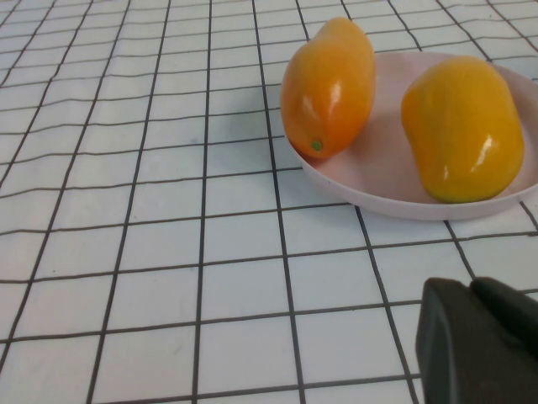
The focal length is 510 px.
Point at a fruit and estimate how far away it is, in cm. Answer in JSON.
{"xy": [328, 93], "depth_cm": 30.6}
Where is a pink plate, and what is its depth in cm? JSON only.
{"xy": [374, 174], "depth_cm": 33.4}
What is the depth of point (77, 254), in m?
0.304
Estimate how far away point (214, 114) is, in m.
0.409
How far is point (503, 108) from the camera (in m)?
0.282
